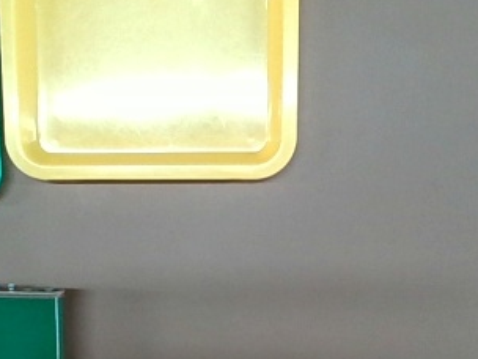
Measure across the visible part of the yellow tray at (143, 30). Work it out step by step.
Real span ≈ 26.4 cm
Opposite edges: (0, 34), (297, 34)
Apparent span = 297 − 0 = 297 px
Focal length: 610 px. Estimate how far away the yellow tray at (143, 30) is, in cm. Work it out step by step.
Distance = focal length × real span / apparent span = 610 × 26.4 / 297 = 54.2 cm
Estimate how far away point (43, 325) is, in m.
0.537
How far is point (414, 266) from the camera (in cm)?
58.4
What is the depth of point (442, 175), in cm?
57.0
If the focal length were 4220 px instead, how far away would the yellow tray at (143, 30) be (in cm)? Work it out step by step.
Distance = focal length × real span / apparent span = 4220 × 26.4 / 297 = 375.1 cm
